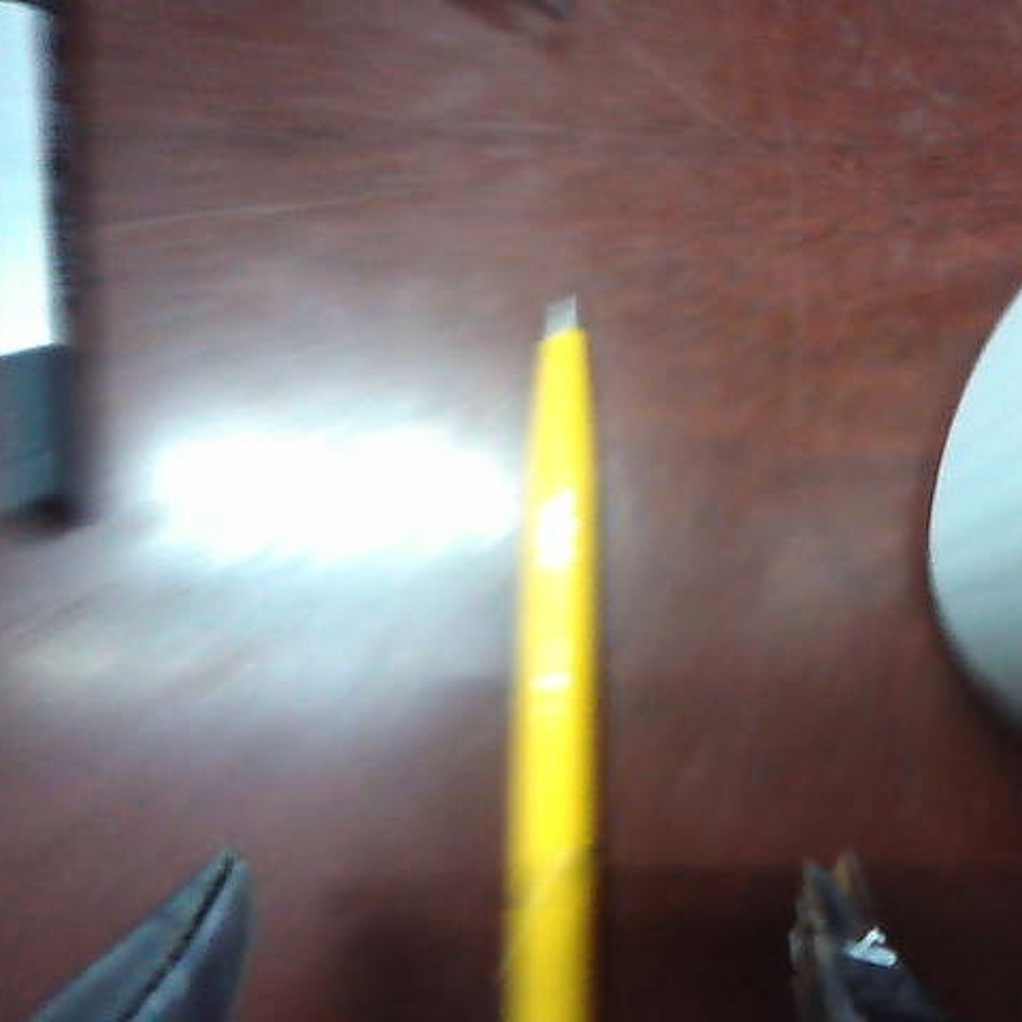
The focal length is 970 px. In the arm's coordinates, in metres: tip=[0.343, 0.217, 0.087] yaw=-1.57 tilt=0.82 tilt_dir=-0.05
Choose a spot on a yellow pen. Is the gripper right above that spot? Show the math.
Yellow pen: pixel (552, 663)
Where the gripper would land: (531, 859)
Error right in the picture ≈ 0.002 m
Error up in the picture ≈ 0.025 m
Picture right, in the arm's axes = (cos(yaw), sin(yaw)) = (cos(-1.57), sin(-1.57)) = (0.001, -1.000)
Picture up, in the arm's axes = (-sin(yaw), cos(yaw)) = (1.000, 0.001)
Move = error right × picture right + error up × picture up = 0.002 × (0.001, -1.000) + 0.025 × (1.000, 0.001) = (0.025, -0.002) m
Target = tip + move = (0.343, 0.217) + (0.025, -0.002) = (0.368, 0.215) m
Length of the move = √(0.025² + (-0.002)²) = 0.025 m
Lined up (within 0.02 m)? 0.025 ≥ 0.02, so no
